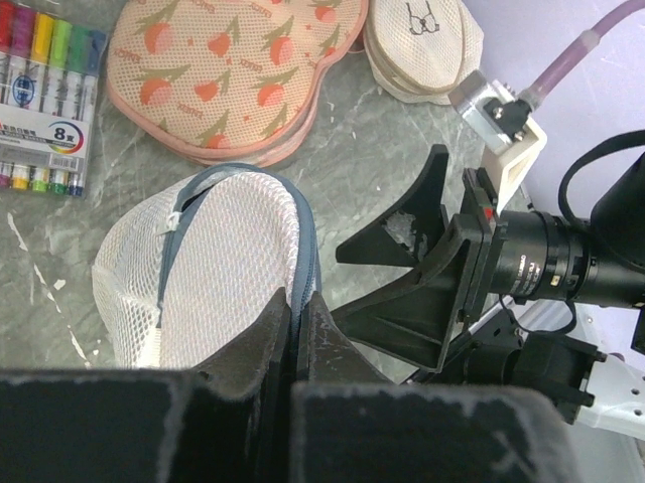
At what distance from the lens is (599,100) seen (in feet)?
1.89

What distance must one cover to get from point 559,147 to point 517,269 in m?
0.47

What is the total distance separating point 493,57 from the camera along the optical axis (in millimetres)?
661

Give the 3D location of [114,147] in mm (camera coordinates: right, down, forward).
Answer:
(-175, -79, 363)

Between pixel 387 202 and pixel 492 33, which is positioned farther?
pixel 492 33

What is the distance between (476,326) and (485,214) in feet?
1.22

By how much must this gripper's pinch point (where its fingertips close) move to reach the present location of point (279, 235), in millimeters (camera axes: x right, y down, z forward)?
(-8, -20, 4)

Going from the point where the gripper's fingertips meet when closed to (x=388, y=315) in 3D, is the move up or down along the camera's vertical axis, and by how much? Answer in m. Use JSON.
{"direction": "down", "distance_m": 0.027}

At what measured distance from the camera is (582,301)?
279 mm

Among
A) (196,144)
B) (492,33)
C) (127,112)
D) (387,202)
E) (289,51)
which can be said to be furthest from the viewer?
(492,33)

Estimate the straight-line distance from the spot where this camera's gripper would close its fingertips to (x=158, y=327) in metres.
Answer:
0.08

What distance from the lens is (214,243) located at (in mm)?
176

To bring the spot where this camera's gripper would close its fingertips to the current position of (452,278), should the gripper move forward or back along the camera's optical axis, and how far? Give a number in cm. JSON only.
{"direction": "forward", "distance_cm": 9.0}

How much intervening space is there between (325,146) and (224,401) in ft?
1.48

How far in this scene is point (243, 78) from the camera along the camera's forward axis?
40.5 centimetres

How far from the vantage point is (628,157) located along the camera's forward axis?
578mm

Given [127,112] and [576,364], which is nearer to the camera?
[127,112]

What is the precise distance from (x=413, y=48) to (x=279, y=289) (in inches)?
18.42

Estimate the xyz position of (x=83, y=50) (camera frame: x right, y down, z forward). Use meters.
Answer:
(-0.193, -0.154, 0.347)

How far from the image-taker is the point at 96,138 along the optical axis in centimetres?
35.7

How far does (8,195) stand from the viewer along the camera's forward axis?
0.32 m

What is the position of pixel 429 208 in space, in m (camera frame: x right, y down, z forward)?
(0.081, -0.025, 0.330)

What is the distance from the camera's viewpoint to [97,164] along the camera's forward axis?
355 mm

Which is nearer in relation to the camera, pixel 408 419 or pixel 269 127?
pixel 408 419

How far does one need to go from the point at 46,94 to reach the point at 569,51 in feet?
1.17

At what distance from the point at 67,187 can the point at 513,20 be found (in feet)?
2.01

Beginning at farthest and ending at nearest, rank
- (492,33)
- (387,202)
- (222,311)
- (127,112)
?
(492,33) > (387,202) > (127,112) > (222,311)
